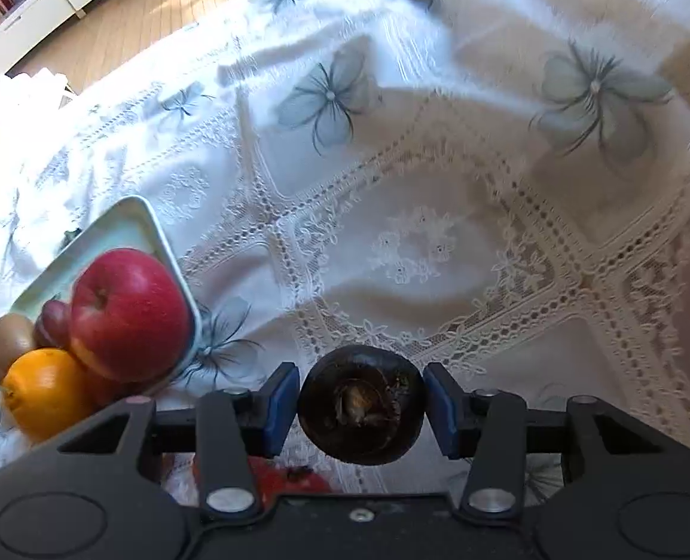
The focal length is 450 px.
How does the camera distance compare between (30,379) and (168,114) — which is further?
(168,114)

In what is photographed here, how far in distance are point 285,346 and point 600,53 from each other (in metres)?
0.214

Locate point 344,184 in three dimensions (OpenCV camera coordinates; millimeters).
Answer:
(-1, -57, 261)

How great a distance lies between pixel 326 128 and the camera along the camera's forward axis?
0.911ft

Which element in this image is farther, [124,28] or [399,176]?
[124,28]

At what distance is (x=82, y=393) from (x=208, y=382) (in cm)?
9.5

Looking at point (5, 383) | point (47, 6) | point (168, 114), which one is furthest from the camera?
point (47, 6)

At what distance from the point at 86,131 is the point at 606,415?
541mm

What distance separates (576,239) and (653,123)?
66 millimetres

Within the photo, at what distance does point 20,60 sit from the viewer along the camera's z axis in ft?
6.849

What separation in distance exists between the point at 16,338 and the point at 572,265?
1.200ft

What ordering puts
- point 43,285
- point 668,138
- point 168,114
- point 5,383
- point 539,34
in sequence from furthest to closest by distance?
point 168,114 > point 43,285 > point 5,383 > point 539,34 > point 668,138

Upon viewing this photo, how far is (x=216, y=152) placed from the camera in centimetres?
31.3

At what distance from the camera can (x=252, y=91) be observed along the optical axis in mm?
320

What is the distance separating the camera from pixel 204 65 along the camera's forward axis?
1.322ft

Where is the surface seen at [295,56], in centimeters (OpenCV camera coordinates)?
(-4.2, -18.2, 33.0)

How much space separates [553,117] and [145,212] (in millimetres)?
279

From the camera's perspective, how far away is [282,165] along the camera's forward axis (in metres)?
0.273

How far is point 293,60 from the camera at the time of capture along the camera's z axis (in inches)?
12.98

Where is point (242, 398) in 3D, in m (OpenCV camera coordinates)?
(-0.023, 0.027, 0.098)

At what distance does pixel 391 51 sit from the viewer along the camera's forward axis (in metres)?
0.262

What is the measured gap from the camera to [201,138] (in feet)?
1.082

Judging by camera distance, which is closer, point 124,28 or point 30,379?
point 30,379
